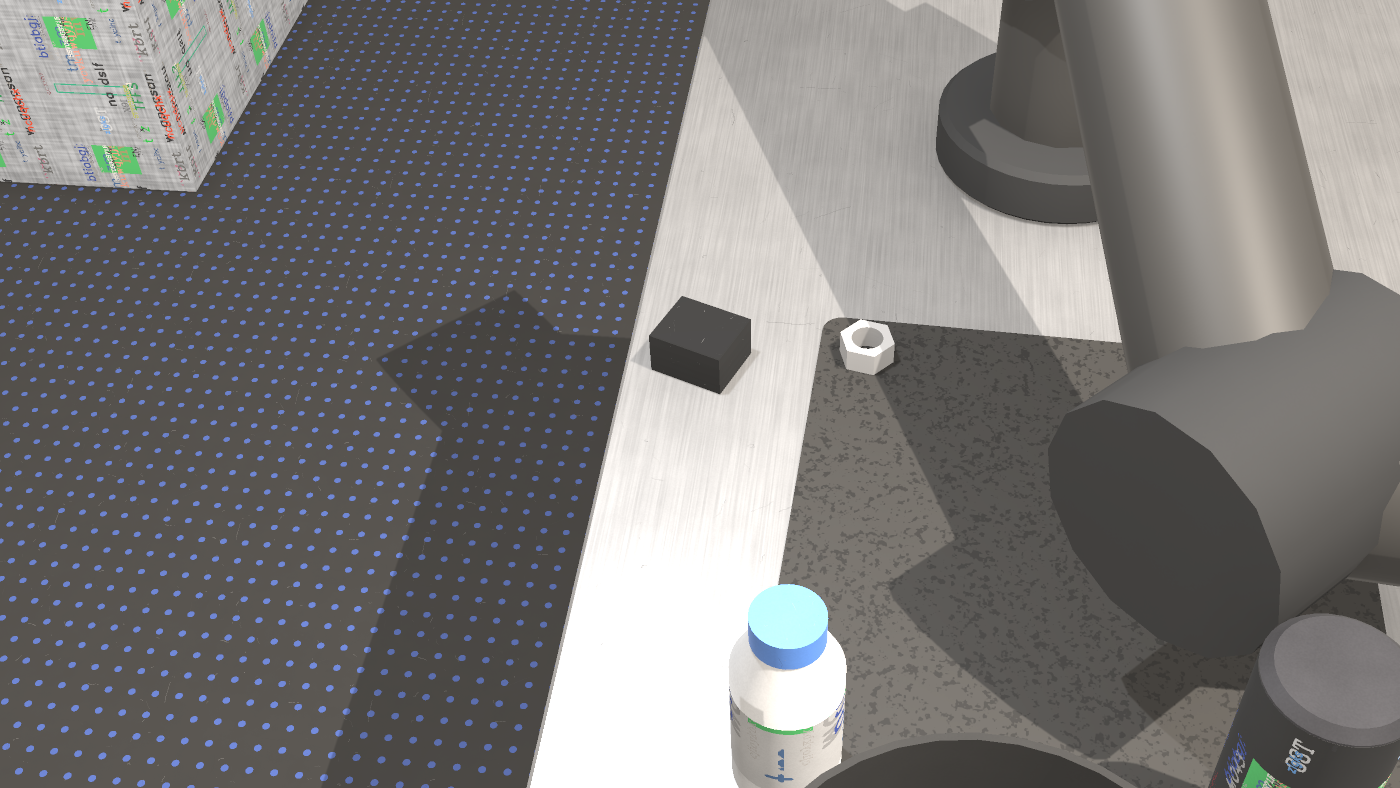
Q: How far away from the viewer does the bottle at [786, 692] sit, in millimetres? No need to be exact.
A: 576 millimetres.
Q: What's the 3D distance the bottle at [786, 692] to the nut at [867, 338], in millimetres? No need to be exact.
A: 289 millimetres.
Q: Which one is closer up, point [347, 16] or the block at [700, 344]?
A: The block at [700, 344].
